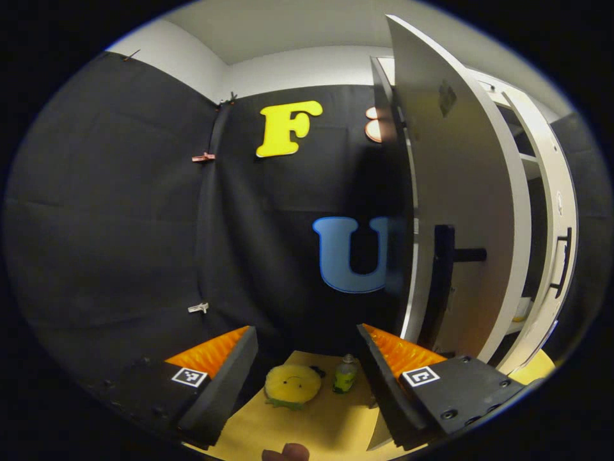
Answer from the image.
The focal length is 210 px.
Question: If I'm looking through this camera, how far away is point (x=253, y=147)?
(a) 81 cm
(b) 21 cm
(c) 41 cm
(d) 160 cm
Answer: a

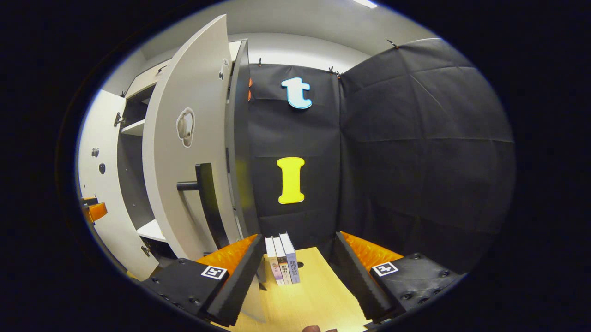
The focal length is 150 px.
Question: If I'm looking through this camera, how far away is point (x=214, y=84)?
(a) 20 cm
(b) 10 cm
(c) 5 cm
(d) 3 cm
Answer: a

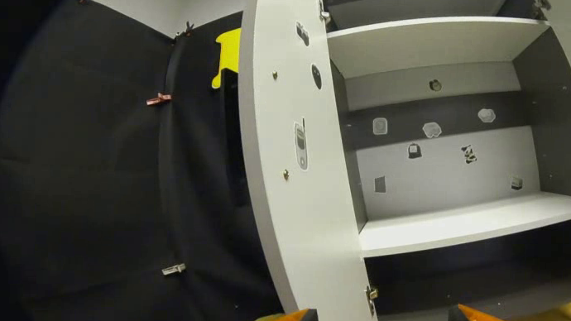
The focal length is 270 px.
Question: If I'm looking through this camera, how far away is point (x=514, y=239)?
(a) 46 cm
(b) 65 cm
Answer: a

